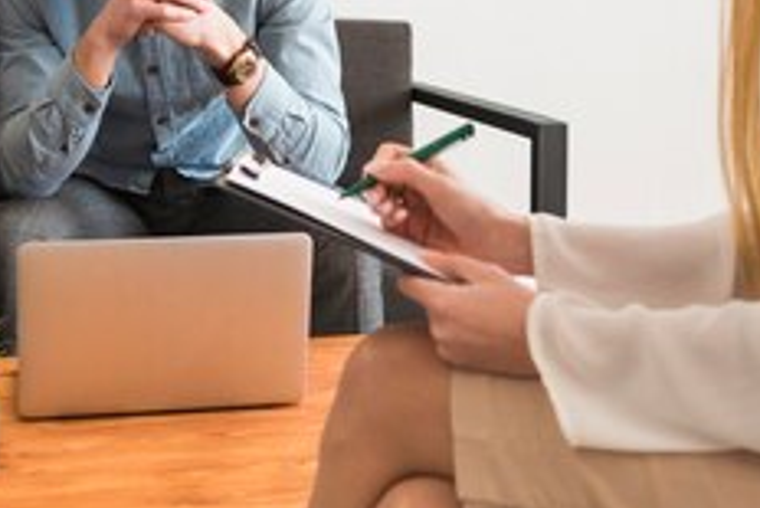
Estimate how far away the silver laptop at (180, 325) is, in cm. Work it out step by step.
Edge pixels: (14, 331), (308, 323)
Real size ≈ 28.8 cm
Apparent size = √((308 − 14)² + (331 − 323)²) = 294 px
Focal length ≈ 1540 px
Depth = focal length × real size / apparent size = 1540 × 28.8 / 294 = 150.9 cm
